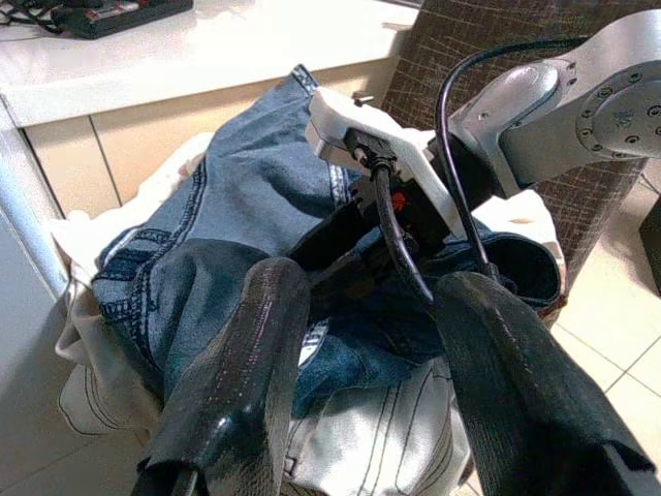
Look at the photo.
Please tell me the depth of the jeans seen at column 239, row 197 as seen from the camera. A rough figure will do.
Roughly 13 in.
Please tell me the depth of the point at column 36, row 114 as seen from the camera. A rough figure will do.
Roughly 17 in.
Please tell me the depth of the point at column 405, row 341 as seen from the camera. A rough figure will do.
Roughly 10 in.
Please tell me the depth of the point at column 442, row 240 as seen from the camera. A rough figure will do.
Roughly 9 in.
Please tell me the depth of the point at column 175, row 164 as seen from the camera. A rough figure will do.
Roughly 17 in.
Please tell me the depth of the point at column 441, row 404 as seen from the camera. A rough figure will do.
Roughly 10 in.
